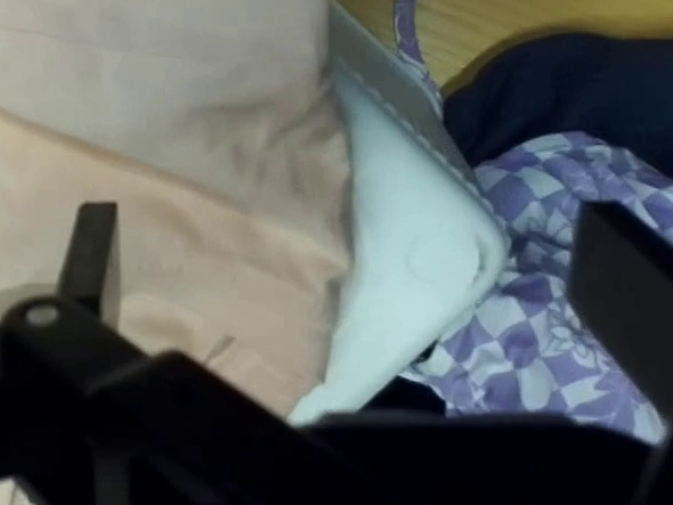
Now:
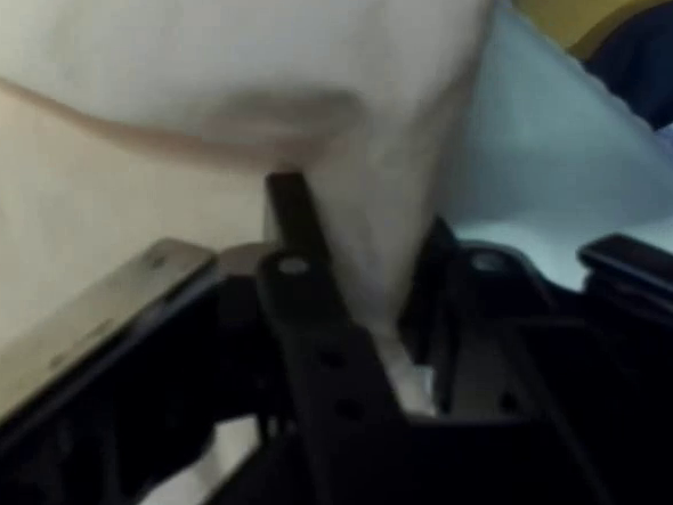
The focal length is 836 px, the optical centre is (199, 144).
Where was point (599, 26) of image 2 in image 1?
[481, 56]
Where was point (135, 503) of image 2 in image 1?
on the gripper
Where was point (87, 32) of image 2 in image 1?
[30, 72]
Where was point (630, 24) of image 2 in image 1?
[502, 56]
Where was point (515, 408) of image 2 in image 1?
on the gripper
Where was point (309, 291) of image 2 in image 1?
on the gripper
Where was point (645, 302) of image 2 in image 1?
on the gripper
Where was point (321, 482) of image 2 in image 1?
on the gripper
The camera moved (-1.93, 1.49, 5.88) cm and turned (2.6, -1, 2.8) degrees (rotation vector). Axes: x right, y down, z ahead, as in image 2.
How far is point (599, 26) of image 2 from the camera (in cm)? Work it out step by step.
In image 1: (481, 56)
Lens distortion: small
With the camera's turn undone = (481, 56) rotated by (-2.6, 1, -2.8) degrees = (492, 80)
Parallax in x = 492 − 599 = -107 px
Pixels from centre = 492 − 199 = 293 px
Depth = (focal length × move right − pixels from centre × move ahead) / parallax = (836 × (-1.93) − 293 × 5.88) / (-107) = (-1613.48 − 1722.84) / (-107) = -3336.32 / (-107) = 31.2 cm
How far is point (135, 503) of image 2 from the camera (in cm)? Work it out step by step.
In image 1: it moves with the camera, so can't triangulate
Estimated depth ≈ 10.5 cm
